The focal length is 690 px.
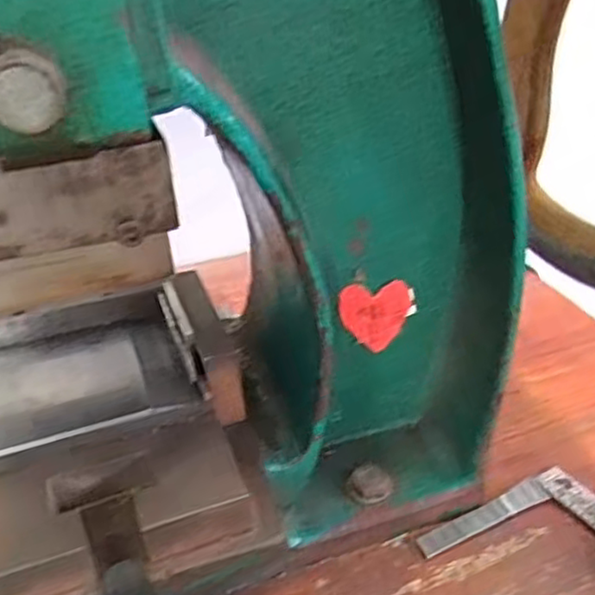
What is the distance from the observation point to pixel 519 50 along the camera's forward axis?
367mm

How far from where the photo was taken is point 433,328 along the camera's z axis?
0.37m

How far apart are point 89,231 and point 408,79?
0.492ft

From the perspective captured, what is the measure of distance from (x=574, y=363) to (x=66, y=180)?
37.7cm

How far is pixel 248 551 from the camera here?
271 mm

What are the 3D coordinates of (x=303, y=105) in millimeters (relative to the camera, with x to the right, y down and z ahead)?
(3, -80, 294)

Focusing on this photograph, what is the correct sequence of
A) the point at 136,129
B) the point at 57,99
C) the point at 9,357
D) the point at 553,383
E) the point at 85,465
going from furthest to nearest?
the point at 553,383 > the point at 9,357 > the point at 85,465 > the point at 136,129 > the point at 57,99

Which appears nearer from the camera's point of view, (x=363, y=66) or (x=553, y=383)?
(x=363, y=66)

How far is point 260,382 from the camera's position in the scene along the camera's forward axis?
35.7cm

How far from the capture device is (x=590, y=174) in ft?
1.24

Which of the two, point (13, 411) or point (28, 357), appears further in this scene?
point (28, 357)

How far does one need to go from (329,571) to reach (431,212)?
19.1 centimetres

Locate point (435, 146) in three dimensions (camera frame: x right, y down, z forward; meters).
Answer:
(0.066, -0.071, 0.325)

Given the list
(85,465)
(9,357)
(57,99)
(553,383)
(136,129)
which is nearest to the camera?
(57,99)

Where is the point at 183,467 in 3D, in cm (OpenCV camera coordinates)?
(-4.6, 6.9, 27.7)

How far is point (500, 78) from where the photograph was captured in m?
0.28

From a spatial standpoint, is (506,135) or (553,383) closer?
(506,135)

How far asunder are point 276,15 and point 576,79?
22.1 cm

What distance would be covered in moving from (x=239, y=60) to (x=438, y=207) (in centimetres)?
12.4

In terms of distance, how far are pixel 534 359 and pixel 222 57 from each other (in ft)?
1.05

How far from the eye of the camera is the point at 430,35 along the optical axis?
294 millimetres

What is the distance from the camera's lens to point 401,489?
366mm

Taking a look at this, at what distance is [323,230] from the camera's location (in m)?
0.33
